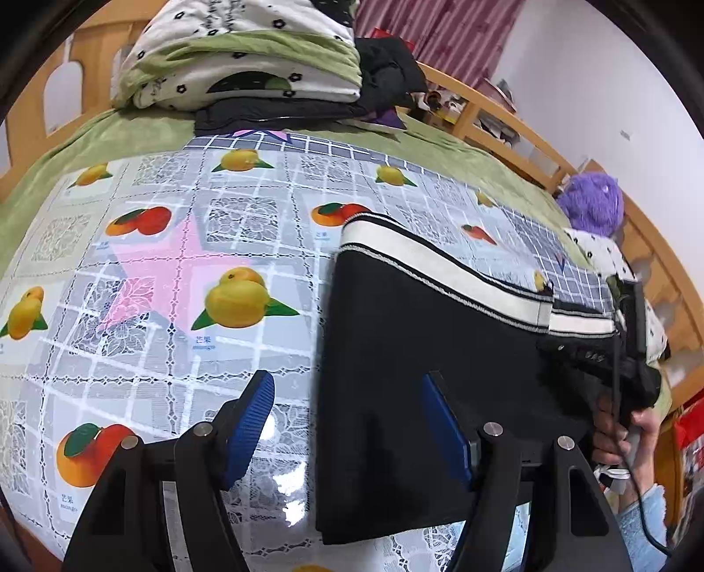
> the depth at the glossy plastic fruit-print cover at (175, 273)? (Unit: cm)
The glossy plastic fruit-print cover at (175, 273) appears at a camera distance of 20 cm.
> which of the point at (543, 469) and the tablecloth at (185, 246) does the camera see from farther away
Looking at the point at (543, 469) and the tablecloth at (185, 246), the one further back is the tablecloth at (185, 246).
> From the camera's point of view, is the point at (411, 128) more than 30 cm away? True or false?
true
